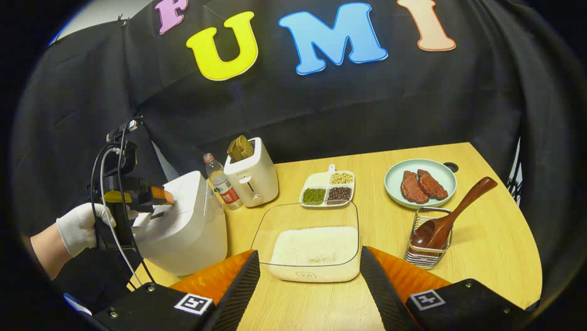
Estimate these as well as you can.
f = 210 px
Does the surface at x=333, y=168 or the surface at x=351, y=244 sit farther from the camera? the surface at x=333, y=168
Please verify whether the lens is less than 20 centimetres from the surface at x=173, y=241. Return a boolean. false
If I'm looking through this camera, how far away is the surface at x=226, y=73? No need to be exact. About 73 centimetres.
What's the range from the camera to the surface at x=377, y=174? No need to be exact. The surface at x=377, y=174 sits about 59 centimetres away.
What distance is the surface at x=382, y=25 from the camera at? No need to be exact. It's about 52 centimetres away.
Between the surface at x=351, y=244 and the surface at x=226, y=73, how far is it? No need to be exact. Best guess: 81 centimetres.
